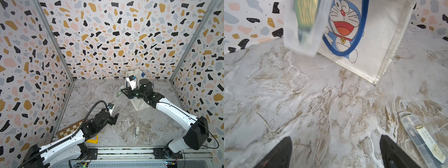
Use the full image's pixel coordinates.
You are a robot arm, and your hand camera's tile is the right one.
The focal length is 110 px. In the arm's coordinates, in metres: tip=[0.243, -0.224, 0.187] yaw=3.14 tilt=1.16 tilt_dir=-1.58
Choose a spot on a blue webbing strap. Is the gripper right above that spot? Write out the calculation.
Blue webbing strap: pixel (364, 12)
Where the gripper would land: (335, 162)
Error right in the image ≈ 0.058 m
Error up in the image ≈ 0.219 m
Image right, in the arm's axes = (cos(yaw), sin(yaw)) = (cos(3.14), sin(3.14)) = (-1.000, 0.002)
Image up, in the arm's axes = (-sin(yaw), cos(yaw)) = (-0.002, -1.000)
Move = error right · image right + error up · image up = 0.058 · (-1.000, 0.002) + 0.219 · (-0.002, -1.000) = (-0.058, -0.219) m
Goal = tip + move = (0.243, -0.224) + (-0.058, -0.219) = (0.185, -0.443) m
Distance to move = √((-0.058)² + (-0.219)²) = 0.227 m
Lined up (within 0.02 m)? 0.227 ≥ 0.02, so no
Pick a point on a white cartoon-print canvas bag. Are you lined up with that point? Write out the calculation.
White cartoon-print canvas bag: pixel (377, 29)
Where the gripper would land: (335, 162)
Error right in the image ≈ 0.093 m
Error up in the image ≈ 0.219 m
Image right, in the arm's axes = (cos(yaw), sin(yaw)) = (cos(3.14), sin(3.14)) = (-1.000, 0.002)
Image up, in the arm's axes = (-sin(yaw), cos(yaw)) = (-0.002, -1.000)
Move = error right · image right + error up · image up = 0.093 · (-1.000, 0.002) + 0.219 · (-0.002, -1.000) = (-0.093, -0.219) m
Goal = tip + move = (0.243, -0.224) + (-0.093, -0.219) = (0.150, -0.443) m
Distance to move = √((-0.093)² + (-0.219)²) = 0.238 m
Lined up (within 0.02 m)? 0.238 ≥ 0.02, so no
